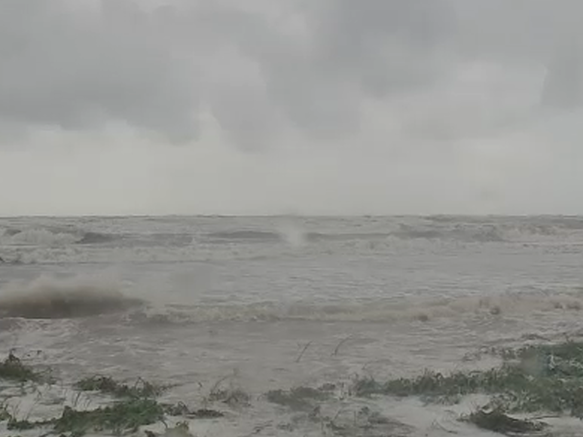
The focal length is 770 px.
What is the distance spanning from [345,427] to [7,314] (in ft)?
37.4

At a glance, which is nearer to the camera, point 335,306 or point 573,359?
point 573,359

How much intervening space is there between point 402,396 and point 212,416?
2072mm

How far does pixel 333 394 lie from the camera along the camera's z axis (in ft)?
27.5

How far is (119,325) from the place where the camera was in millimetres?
14340

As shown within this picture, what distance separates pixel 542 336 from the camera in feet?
41.4

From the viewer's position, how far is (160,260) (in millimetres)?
30262

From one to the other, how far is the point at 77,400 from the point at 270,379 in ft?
7.72

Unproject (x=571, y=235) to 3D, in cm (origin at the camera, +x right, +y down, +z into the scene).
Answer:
(1598, 99, 4317)

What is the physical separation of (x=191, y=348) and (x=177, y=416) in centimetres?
469

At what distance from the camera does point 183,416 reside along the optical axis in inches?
293

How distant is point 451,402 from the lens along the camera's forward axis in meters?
7.90

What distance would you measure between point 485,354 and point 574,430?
14.8ft

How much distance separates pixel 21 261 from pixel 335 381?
22.6 metres

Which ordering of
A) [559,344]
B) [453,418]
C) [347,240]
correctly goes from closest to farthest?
[453,418], [559,344], [347,240]

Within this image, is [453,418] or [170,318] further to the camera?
[170,318]

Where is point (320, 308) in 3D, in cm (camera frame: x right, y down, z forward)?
(60, 183, 1578)

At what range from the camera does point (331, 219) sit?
57.2 metres

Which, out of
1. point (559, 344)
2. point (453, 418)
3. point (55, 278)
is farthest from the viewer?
point (55, 278)

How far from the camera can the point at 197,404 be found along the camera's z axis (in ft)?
26.6

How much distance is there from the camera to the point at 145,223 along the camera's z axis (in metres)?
52.3

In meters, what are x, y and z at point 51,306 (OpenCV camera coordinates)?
(-5.27, 1.95, 17.41)

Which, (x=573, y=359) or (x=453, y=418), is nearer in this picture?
(x=453, y=418)
